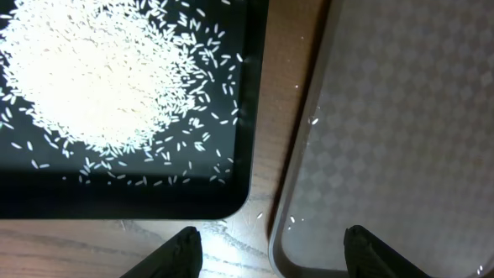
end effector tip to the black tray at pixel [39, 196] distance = 200 mm
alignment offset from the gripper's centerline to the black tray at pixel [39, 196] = 171 mm left / 51 mm down
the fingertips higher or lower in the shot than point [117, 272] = higher
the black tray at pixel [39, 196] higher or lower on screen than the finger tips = higher
